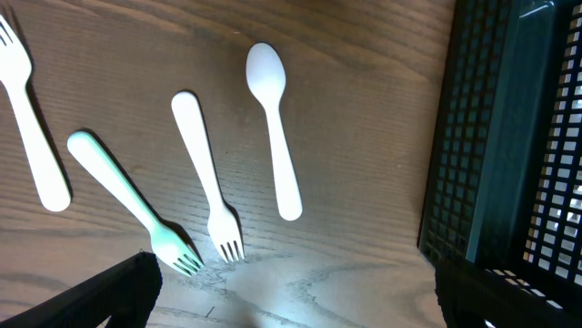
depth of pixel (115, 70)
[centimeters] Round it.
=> 25 cm
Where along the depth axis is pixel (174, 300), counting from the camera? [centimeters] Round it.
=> 28 cm
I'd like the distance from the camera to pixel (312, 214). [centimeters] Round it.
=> 28 cm
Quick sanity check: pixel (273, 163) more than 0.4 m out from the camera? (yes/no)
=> No
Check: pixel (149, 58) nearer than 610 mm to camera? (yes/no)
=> Yes
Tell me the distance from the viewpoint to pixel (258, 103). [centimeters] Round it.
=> 27 cm
